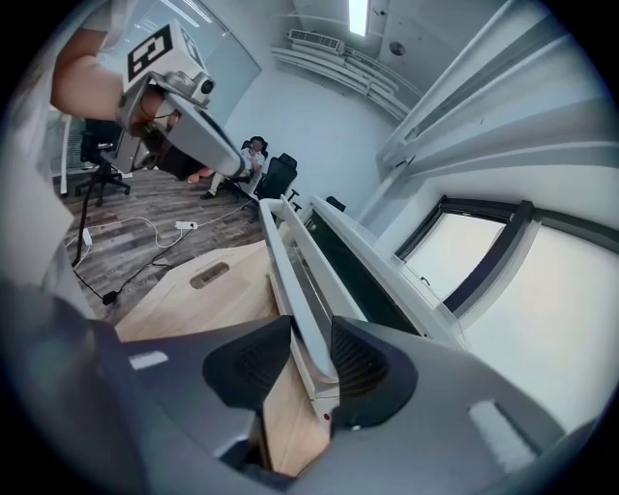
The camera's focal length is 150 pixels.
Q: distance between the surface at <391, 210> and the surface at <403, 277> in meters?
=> 1.76 m
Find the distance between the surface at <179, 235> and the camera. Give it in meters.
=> 1.07 m
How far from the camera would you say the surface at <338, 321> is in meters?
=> 0.09 m
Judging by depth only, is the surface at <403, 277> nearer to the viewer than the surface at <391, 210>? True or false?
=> true
